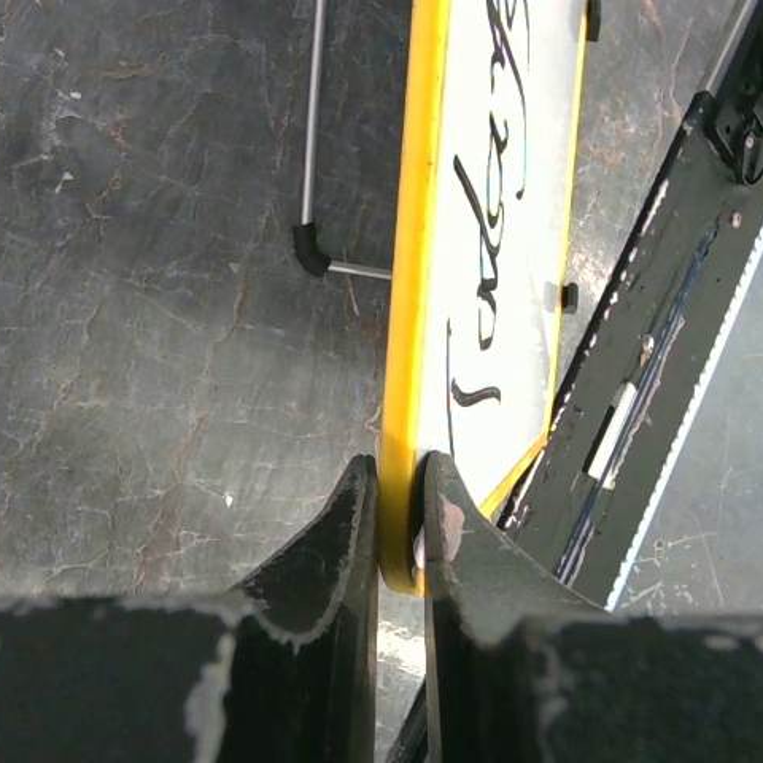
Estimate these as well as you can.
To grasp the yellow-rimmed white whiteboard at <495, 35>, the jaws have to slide right.
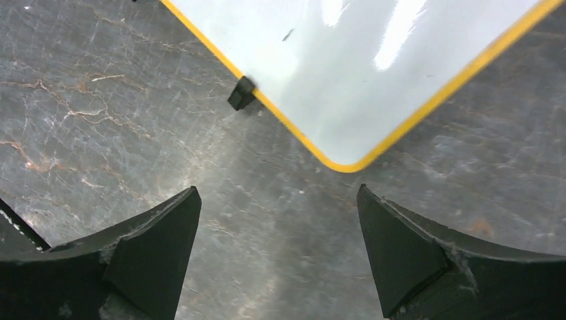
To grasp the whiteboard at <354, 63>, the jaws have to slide right.
